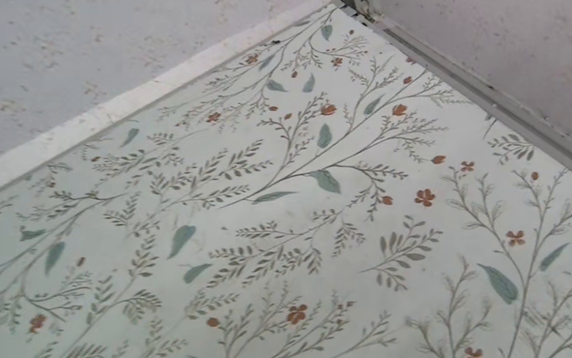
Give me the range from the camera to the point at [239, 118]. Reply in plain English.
Maybe 494 mm.
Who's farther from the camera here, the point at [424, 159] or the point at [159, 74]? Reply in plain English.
It would be the point at [159, 74].
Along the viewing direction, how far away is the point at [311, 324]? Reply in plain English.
It's 317 mm away.
